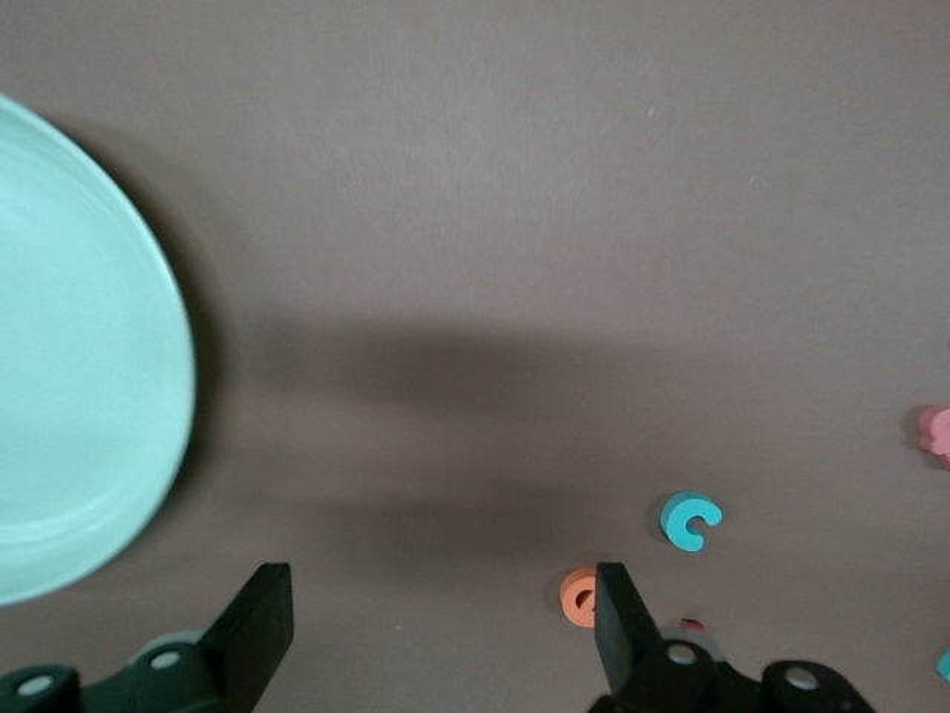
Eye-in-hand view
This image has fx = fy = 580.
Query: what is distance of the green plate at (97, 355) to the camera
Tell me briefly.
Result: The depth is 23.0 cm.
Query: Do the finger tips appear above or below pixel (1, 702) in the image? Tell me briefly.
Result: The finger tips appear above pixel (1, 702) in the image.
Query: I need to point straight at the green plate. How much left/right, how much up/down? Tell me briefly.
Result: Just 14.4 cm left and 5.9 cm up.
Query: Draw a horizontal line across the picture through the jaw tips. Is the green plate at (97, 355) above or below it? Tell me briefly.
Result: In the picture, the green plate at (97, 355) is above the jaw tips.
